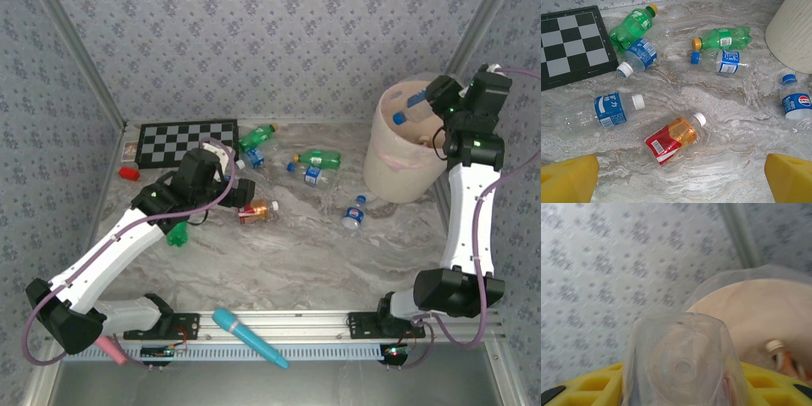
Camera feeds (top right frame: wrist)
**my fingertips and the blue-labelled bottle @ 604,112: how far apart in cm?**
24.9 centimeters

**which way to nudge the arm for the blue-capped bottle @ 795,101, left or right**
right

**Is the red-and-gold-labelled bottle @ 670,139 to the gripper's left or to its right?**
left

